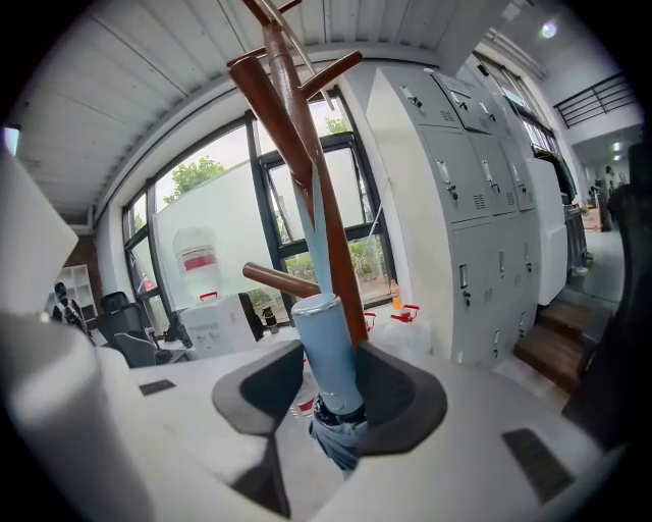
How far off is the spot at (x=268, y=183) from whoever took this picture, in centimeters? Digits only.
121.1
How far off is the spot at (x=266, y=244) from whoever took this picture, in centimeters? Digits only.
128.9
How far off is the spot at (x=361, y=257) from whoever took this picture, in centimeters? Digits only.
138.4
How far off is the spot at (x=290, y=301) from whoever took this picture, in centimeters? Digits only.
126.4
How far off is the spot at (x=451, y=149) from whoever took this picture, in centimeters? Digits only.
46.7
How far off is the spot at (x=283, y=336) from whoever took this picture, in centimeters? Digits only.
120.4
